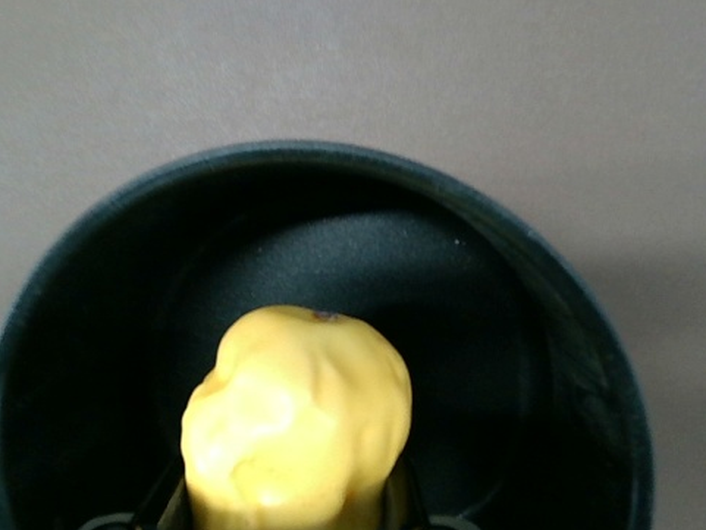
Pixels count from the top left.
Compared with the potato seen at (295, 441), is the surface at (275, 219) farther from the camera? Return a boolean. True
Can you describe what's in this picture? A yellow, potato-like object is at the gripper, over a dark round container on a plain greyish surface.
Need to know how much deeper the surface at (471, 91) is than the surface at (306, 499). Around 7.2cm.
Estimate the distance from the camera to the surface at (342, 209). Around 20.9cm.
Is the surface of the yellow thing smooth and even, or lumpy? It is lumpy, with bumps and dents.
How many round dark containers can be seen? There is one.
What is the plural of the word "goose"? The plural of "goose" is "geese".
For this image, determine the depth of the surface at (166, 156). Around 22.0cm.
